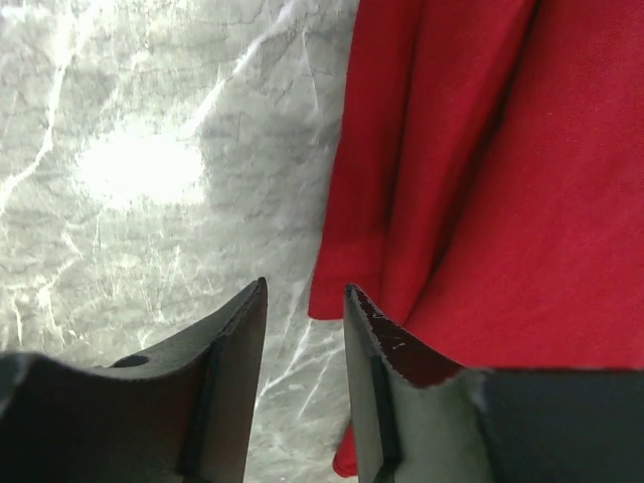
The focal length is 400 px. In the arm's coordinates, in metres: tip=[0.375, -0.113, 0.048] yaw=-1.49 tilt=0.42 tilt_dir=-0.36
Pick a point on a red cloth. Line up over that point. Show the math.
Red cloth: pixel (486, 208)
Spot straight below the gripper: (293, 244)
Offset right in the picture ≈ 0.077 m
Offset up in the picture ≈ 0.024 m
Picture right, in the arm's axes = (cos(yaw), sin(yaw)) = (cos(-1.49), sin(-1.49)) = (0.081, -0.997)
Picture up, in the arm's axes = (-sin(yaw), cos(yaw)) = (0.997, 0.081)
Move = offset right · picture right + offset up · picture up = 0.077 · (0.081, -0.997) + 0.024 · (0.997, 0.081) = (0.030, -0.075) m
Target = tip + move = (0.375, -0.113) + (0.030, -0.075) = (0.405, -0.188) m
Length of the move = √(0.030² + (-0.075)²) = 0.081 m
Lined up already (within 0.02 m)? 0.081 ≥ 0.02, so no
